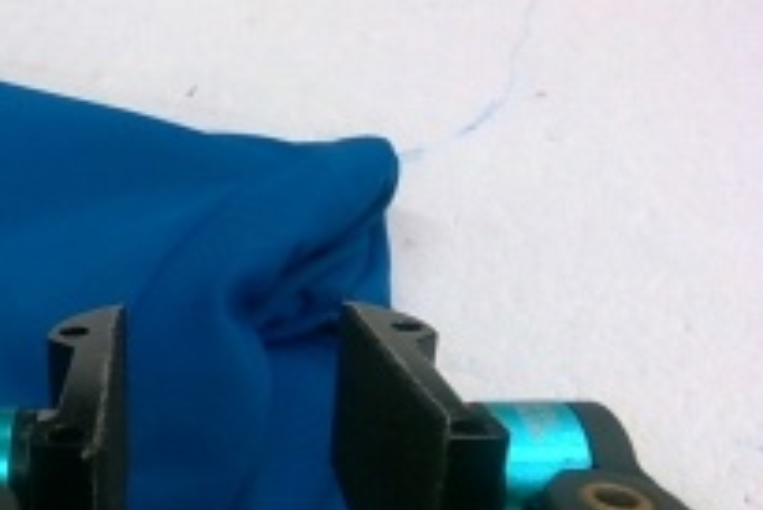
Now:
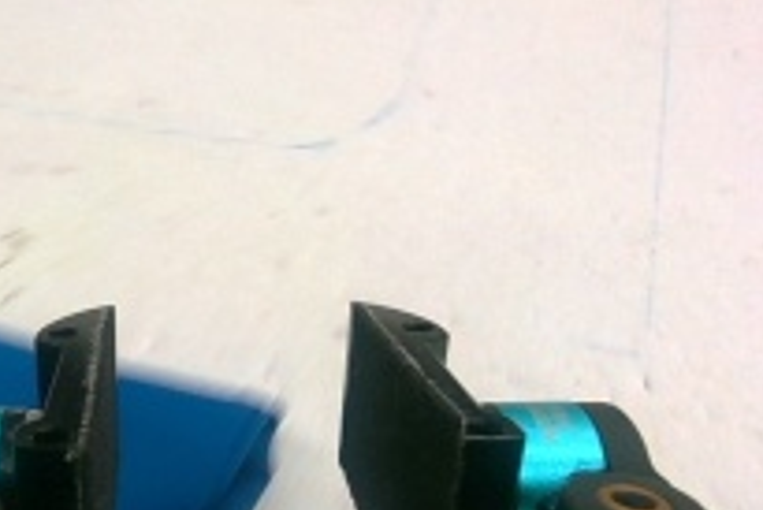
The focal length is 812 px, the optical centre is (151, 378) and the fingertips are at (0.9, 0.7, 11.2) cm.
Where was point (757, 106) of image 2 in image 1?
out of view
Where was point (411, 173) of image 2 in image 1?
[519, 194]
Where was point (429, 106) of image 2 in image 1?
[542, 109]
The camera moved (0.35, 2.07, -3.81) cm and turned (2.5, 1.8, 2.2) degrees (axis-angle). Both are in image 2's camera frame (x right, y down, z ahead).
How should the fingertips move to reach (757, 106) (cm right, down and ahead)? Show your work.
Match in image 1: out of view, so can't triangulate
Depth ~ 22.3 cm
Right of the camera ~ 16.8 cm
Down from the camera ~ -7.6 cm
Offset = (right, down, depth) - fingertips = (16.8, -7.6, 22.3) - (0.9, 0.7, 11.2) = (15.9, -8.3, 11.1) cm
Between the fingers? no
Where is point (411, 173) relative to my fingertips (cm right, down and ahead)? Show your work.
Match in image 1: (519, 194)
Lens distortion: small
Without the rotation = (519, 194) rotated by (-2.5, -1.8, -2.2) degrees = (479, 220)
Disparity in x = 479 - 411 = 68 px
Pixels from centre = 479 - 151 = 328 px
Depth = (focal length * move right - pixels from centre * move ahead) / disparity = (812 * 0.35 - 328 * (-3.81)) / 68 = (284.2 - (-1249.68)) / 68 = 1533.88 / 68 = 22.6 cm
Right of the camera = (x - centre x) * depth / focal length = (411 - 151) * 22.6 / 812 = 7.2 cm
Down from the camera = (y - centre y) * depth / focal length = (173 - 378) * 22.6 / 812 = -5.7 cm
Offset = (right, down, depth) - fingertips = (7.2, -5.7, 22.6) - (0.9, 0.7, 11.2) = (6.3, -6.4, 11.4) cm
Between the fingers? no
